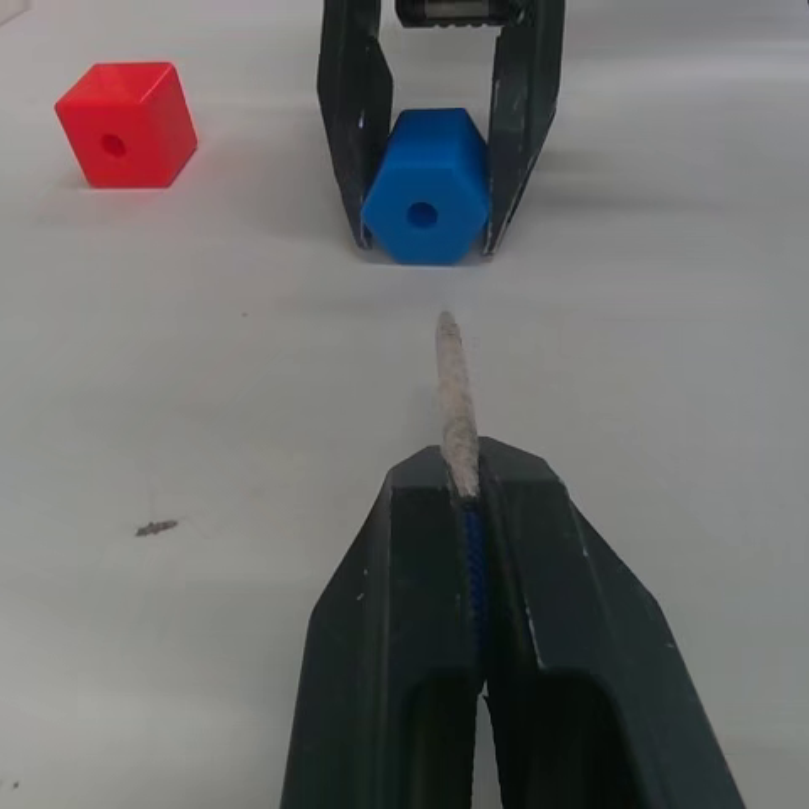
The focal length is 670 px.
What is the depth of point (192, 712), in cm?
10.3
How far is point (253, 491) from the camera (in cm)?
13.1
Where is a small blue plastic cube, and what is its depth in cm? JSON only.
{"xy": [427, 187], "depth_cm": 15.6}
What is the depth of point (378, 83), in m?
0.173
